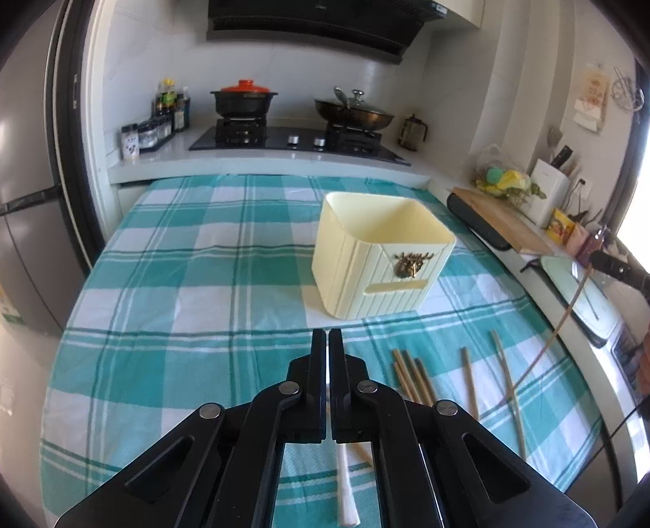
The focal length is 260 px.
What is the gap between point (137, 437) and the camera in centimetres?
15.7

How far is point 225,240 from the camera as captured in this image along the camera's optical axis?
1.390 feet

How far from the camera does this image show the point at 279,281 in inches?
14.59

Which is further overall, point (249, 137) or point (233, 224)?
point (249, 137)

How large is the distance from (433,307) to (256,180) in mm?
530

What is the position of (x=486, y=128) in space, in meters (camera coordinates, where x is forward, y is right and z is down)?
(0.780, 0.653, -0.555)

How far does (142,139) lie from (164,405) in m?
0.782

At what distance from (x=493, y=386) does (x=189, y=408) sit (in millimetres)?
386

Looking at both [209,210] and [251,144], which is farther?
[251,144]

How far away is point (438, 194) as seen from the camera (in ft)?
2.499

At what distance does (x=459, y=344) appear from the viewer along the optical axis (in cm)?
33.0

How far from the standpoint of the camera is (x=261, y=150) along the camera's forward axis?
0.697m

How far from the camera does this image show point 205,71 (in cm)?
81.4

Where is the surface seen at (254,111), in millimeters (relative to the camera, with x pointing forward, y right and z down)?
(760, -247, -540)

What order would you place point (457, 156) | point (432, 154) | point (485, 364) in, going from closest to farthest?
point (485, 364) < point (457, 156) < point (432, 154)

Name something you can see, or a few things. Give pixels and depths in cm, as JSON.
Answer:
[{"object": "spoon", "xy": [346, 489], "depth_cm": 16.8}, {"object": "cream holder", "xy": [355, 278], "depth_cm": 28.9}, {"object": "checked cloth", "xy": [181, 307], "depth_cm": 29.8}]

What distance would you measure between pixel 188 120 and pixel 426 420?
4.228ft

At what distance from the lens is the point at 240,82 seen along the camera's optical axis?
71.2cm
